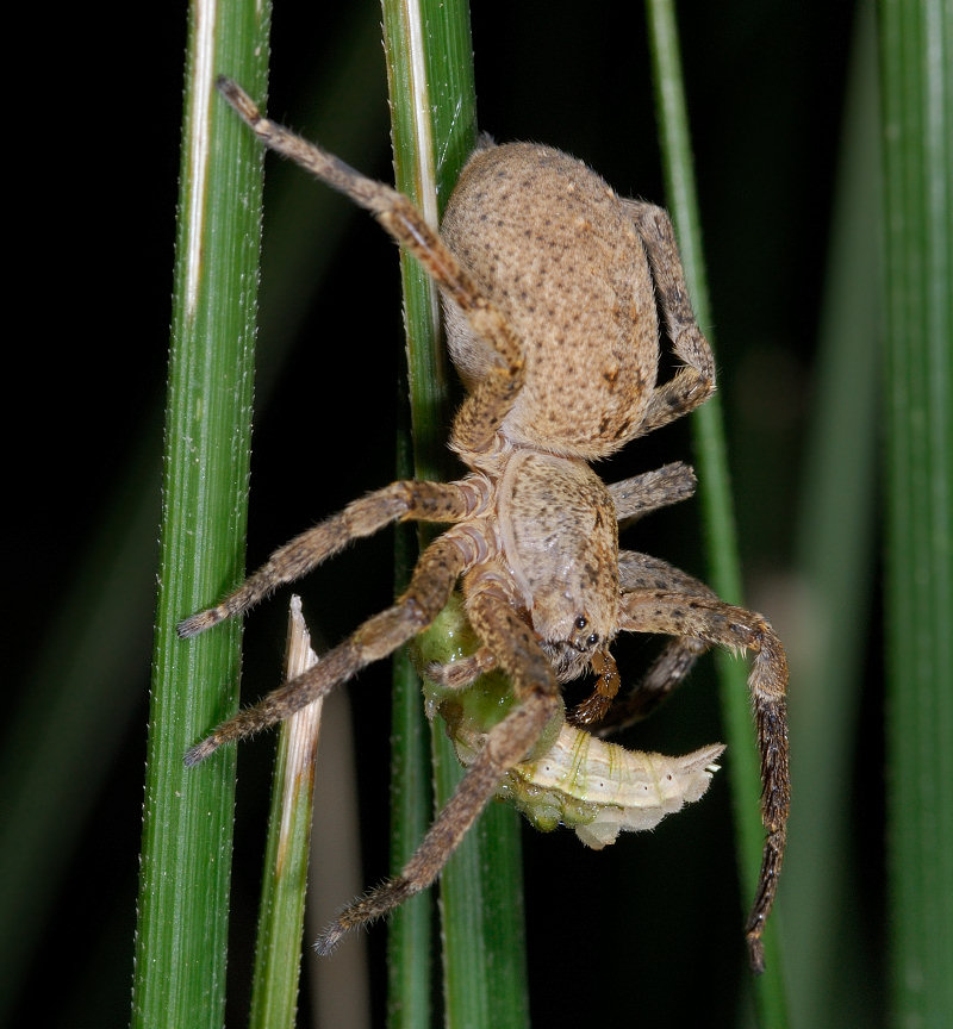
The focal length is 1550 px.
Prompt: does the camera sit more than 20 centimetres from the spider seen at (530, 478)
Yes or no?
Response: no

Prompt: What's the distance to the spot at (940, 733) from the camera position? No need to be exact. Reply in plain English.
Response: It's 6 centimetres away.

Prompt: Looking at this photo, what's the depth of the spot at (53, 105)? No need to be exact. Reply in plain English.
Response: Depth: 8 centimetres.

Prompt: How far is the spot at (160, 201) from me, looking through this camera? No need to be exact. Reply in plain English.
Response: The depth is 8 centimetres.

